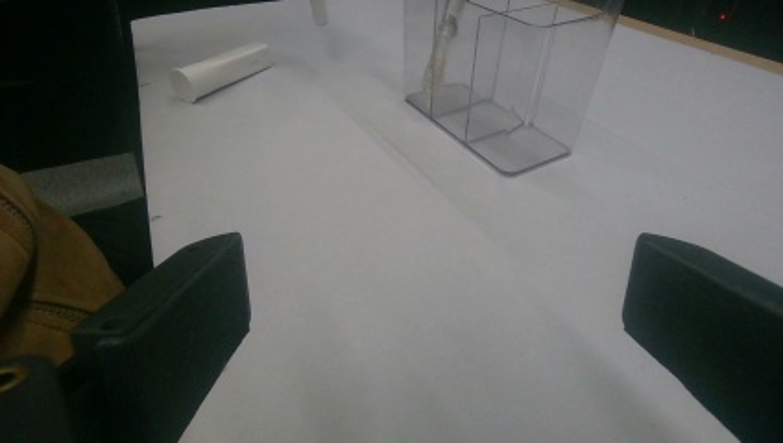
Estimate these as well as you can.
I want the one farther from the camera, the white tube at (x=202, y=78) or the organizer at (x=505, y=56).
The white tube.

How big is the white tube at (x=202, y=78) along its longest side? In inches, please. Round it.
4 in.

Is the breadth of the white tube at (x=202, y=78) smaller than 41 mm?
Yes.

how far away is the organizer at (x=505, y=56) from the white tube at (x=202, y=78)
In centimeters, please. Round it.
24 cm.

